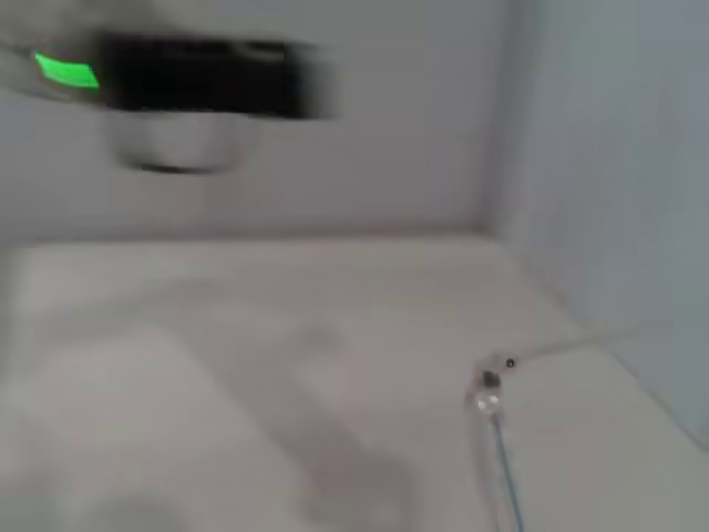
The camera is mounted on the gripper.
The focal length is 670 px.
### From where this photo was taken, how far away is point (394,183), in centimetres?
82.8 centimetres

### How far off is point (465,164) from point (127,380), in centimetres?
47.9 centimetres

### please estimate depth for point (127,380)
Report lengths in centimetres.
57.4 centimetres

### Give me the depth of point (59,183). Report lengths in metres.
0.718 metres

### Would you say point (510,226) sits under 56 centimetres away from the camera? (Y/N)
N

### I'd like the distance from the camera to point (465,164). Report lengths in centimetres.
84.0 centimetres

